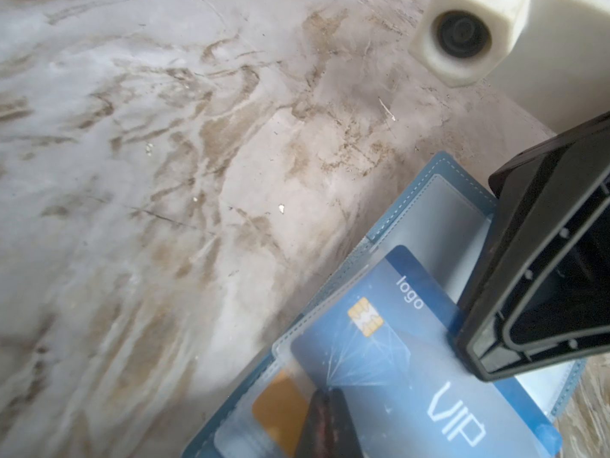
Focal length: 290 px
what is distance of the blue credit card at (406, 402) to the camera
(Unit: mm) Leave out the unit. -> 88
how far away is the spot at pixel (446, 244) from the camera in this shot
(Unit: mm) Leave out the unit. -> 125
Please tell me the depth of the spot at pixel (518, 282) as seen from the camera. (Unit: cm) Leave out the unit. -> 8.7
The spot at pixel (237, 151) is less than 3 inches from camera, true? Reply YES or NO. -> NO
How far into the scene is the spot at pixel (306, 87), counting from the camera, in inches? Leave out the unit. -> 6.7
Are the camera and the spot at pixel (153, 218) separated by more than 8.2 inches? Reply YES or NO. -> NO
